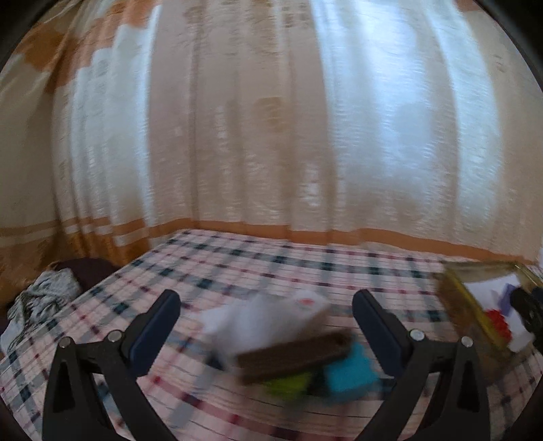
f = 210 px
1. how far away is the surface at x=294, y=150 from the surface at x=418, y=227
Use a full sentence.
From the surface at x=418, y=227 to the surface at x=294, y=150 it is 29.6 centimeters.
2. Estimate depth: the surface at x=285, y=291. Use a full sentence.
The z-distance from the camera to the surface at x=285, y=291 is 28.0 centimeters.
3. Tell me how far it is between the surface at x=326, y=192 and the surface at x=222, y=329. Reply in plain English.
Straight-line distance, the surface at x=326, y=192 to the surface at x=222, y=329: 29.8 centimeters.
4. does the surface at x=326, y=192 sit closer to the lens than the surface at x=222, y=329 does
No
5. Could you work out the distance between the surface at x=387, y=94 and the surface at x=285, y=291? Use a full sentence.
The surface at x=387, y=94 and the surface at x=285, y=291 are 41.1 centimeters apart.
6. Looking at this photo, is the surface at x=418, y=227 or the surface at x=387, y=94 farther from where the picture was taken? Use a full sentence.
Comparing the surface at x=387, y=94 and the surface at x=418, y=227, the more distant object is the surface at x=418, y=227.
